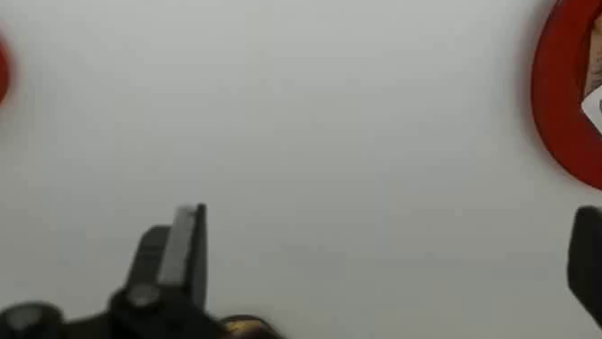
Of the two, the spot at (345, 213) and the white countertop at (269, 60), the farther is the spot at (345, 213).
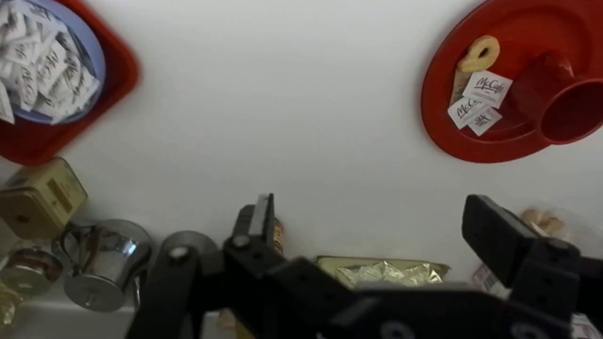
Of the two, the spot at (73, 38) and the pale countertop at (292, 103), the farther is the pale countertop at (292, 103).
